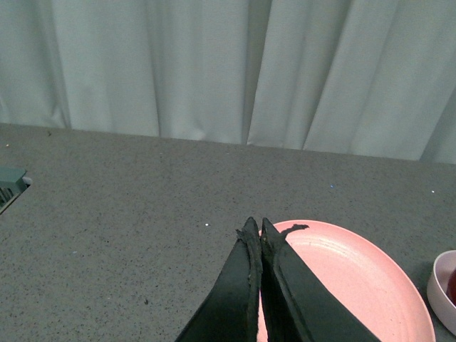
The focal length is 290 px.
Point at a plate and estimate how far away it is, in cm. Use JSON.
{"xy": [366, 281], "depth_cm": 36.8}
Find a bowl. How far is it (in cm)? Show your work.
Position in the image: (444, 308)
Edges: (441, 254), (441, 321)
Size in the image = 321 - 254 = 67 px
Actual size ~ 8.0 cm
Depth = focal length * actual size / size in the image = 290 * 8.0 / 67 = 34.6 cm
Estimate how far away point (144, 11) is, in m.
0.51
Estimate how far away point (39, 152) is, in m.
0.57
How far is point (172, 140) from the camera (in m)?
0.65
